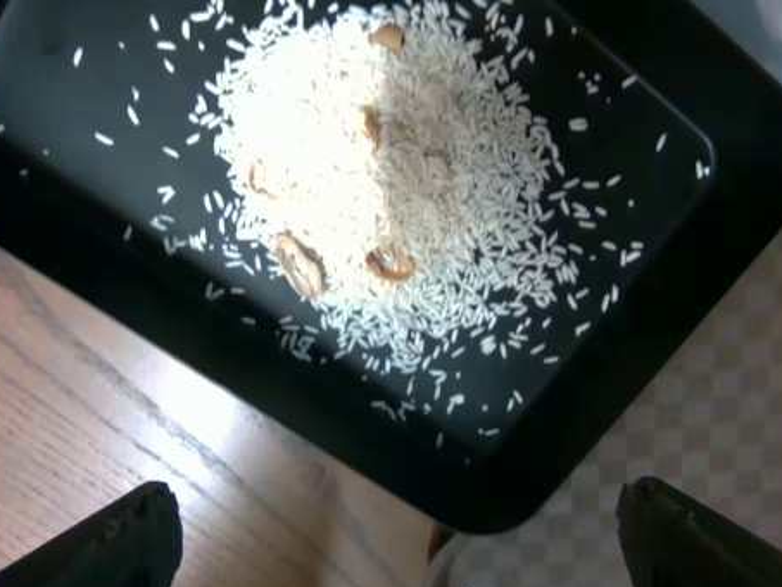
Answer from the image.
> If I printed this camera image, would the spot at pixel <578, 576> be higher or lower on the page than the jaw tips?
lower
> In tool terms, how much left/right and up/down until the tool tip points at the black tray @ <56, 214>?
12.8 centimetres to the left, 1.2 centimetres up
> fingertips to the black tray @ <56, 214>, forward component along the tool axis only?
13.4 centimetres
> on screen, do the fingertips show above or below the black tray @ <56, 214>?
below
